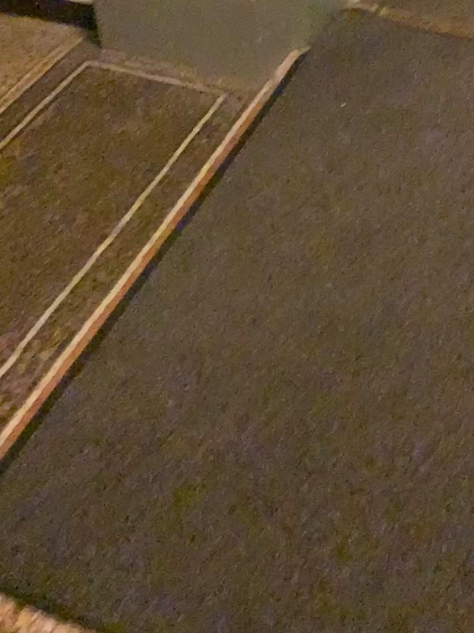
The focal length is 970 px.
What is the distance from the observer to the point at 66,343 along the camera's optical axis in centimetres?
208

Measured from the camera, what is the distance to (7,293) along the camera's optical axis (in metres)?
2.20

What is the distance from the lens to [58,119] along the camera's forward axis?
265cm

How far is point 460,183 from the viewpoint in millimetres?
2347

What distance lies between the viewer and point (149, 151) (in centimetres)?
252

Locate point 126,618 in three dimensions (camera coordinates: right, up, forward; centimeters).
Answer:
(-18, -49, 166)

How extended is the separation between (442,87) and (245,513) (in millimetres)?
1426

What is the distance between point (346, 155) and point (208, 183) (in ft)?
1.18

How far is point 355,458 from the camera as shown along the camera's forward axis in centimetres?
183

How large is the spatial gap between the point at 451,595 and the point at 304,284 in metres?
0.76

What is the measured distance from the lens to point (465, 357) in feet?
6.48

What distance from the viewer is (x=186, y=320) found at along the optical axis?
6.87 ft

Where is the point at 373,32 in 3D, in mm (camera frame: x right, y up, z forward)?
(412, 856, 2855)

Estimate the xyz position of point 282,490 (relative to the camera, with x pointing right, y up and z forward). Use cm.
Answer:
(8, -31, 179)

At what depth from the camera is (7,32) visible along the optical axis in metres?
2.99
